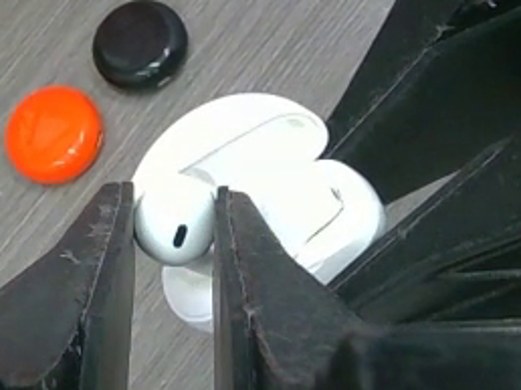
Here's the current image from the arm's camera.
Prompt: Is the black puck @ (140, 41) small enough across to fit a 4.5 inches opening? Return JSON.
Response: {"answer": true}

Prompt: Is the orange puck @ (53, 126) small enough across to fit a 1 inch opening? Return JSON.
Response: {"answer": false}

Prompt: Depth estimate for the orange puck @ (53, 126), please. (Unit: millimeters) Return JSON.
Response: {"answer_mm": 384}

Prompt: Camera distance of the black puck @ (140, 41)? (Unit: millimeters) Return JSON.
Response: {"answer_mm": 392}

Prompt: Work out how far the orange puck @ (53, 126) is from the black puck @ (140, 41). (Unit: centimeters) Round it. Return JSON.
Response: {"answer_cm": 6}

